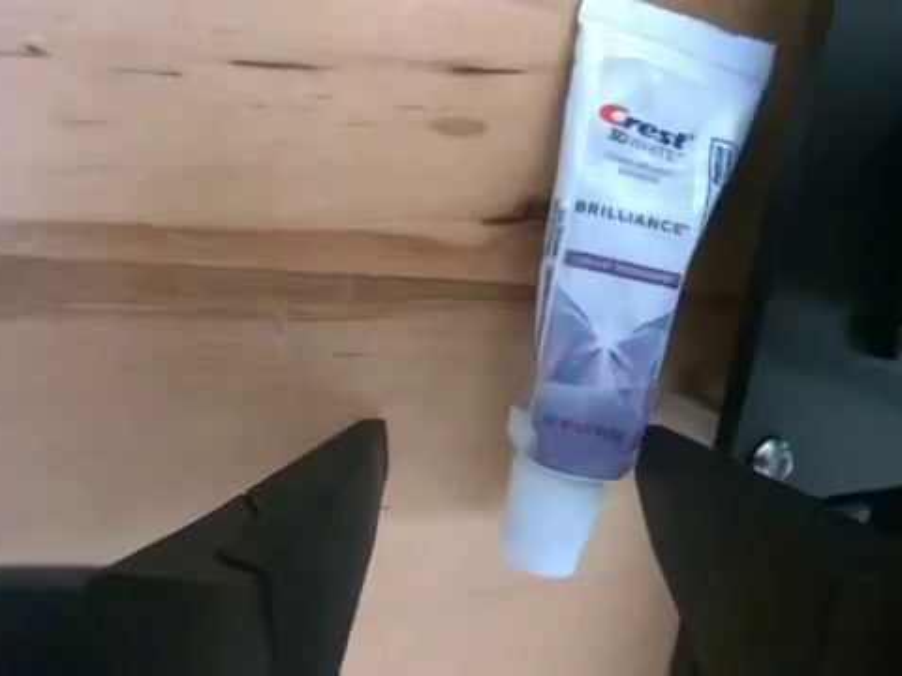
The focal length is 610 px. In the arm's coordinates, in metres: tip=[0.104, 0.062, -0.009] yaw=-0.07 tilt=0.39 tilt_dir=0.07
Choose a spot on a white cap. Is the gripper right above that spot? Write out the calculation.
White cap: pixel (553, 506)
Where the gripper would land: (520, 447)
Gap right in the picture ≈ 0.004 m
Gap up in the picture ≈ -0.010 m
Picture right, in the arm's axes = (cos(yaw), sin(yaw)) = (cos(-0.07), sin(-0.07)) = (0.998, -0.070)
Picture up, in the arm's axes = (-sin(yaw), cos(yaw)) = (0.070, 0.998)
Move = gap right × picture right + gap up × picture up = 0.004 × (0.998, -0.070) + (-0.010) × (0.070, 0.998) = (0.003, -0.010) m
New position = tip + move = (0.104, 0.062) + (0.003, -0.010) = (0.107, 0.052) m
Length of the move = √(0.003² + (-0.010)²) = 0.010 m
Lined up (within 0.02 m)? 0.010 < 0.02, so yes
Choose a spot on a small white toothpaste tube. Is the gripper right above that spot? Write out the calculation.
Small white toothpaste tube: pixel (669, 76)
Where the gripper would land: (520, 447)
Gap right in the picture ≈ 0.027 m
Gap up in the picture ≈ 0.063 m
Picture right, in the arm's axes = (cos(yaw), sin(yaw)) = (cos(-0.07), sin(-0.07)) = (0.998, -0.070)
Picture up, in the arm's axes = (-sin(yaw), cos(yaw)) = (0.070, 0.998)
Move = gap right × picture right + gap up × picture up = 0.027 × (0.998, -0.070) + 0.063 × (0.070, 0.998) = (0.031, 0.061) m
New position = tip + move = (0.104, 0.062) + (0.031, 0.061) = (0.135, 0.123) m
Length of the move = √(0.031² + 0.061²) = 0.068 m
Lined up (within 0.02 m)? 0.068 ≥ 0.02, so no
